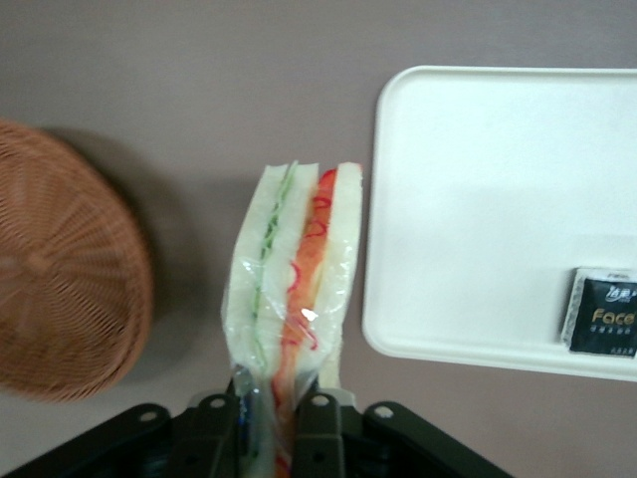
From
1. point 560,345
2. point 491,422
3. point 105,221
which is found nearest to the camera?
point 105,221

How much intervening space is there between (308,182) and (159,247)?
0.924 ft

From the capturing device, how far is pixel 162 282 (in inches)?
16.38

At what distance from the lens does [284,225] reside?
15.3 centimetres

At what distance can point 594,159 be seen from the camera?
32.0cm

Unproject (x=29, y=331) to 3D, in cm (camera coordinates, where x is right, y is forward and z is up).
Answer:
(-34.2, 45.0, -10.2)

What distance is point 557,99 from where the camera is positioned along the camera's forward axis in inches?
12.25

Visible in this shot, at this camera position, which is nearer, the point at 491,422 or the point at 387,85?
the point at 387,85

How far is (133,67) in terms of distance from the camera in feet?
1.167

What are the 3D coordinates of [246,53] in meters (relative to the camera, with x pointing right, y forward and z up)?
(-0.066, 0.338, 0.168)

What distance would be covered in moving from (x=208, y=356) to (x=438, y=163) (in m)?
0.318

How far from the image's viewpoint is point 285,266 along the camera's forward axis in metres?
0.139

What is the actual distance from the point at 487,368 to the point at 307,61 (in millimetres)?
342

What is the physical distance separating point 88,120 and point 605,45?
0.457 m

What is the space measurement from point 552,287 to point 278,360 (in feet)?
1.059

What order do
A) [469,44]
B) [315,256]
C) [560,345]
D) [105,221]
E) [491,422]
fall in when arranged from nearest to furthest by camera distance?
[315,256] → [469,44] → [105,221] → [560,345] → [491,422]

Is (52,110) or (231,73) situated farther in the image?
(52,110)

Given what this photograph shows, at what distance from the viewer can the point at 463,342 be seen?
0.383 metres

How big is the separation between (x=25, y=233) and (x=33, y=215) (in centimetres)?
2.5

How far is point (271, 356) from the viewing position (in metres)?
0.127

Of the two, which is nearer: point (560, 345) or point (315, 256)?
point (315, 256)

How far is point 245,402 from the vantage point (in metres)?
0.130

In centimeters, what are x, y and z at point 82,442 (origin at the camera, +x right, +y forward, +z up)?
(-5.9, 9.5, -4.9)
